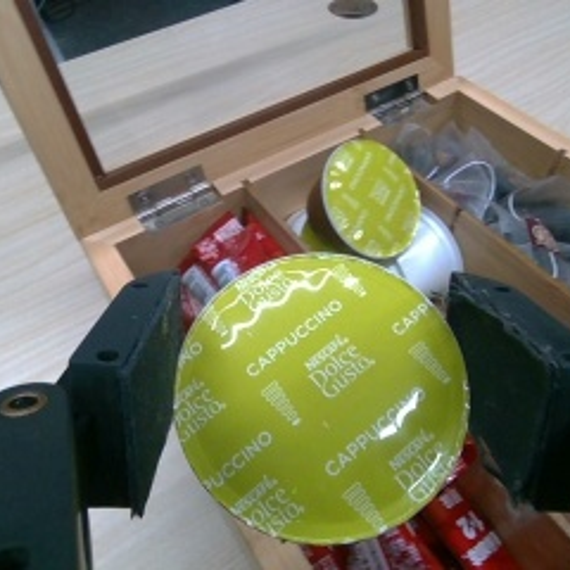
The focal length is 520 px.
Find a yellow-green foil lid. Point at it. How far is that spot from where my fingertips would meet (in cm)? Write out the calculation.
Where the fingertips would meet: at (314, 319), depth ≈ 11.4 cm
Yellow-green foil lid: at (321, 374), depth ≈ 8.5 cm
Forward = object depth - fingertip depth = 8.5 - 11.4 = -2.9 cm
Right of the fingertips ≈ -0.1 cm
Down from the fingertips ≈ 0.7 cm
Total distance = √(forward² + right² + down²) = √((-2.9)² + (-0.1)² + 0.7²) = 3.0 cm
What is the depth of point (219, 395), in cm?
8.6
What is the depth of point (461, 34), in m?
0.473
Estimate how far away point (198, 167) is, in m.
0.243
